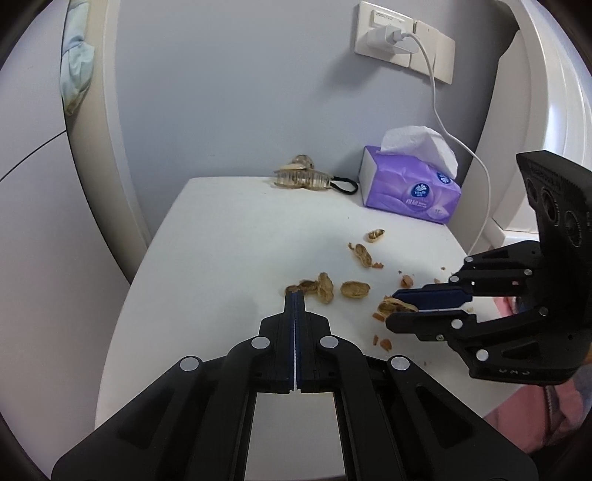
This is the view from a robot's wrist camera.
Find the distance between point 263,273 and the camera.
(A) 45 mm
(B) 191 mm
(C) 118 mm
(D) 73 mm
B
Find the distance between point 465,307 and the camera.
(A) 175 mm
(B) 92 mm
A
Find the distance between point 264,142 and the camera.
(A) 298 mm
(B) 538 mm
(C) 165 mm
A
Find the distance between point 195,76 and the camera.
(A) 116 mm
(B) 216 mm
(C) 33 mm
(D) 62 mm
B
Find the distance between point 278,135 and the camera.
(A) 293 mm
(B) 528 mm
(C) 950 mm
A
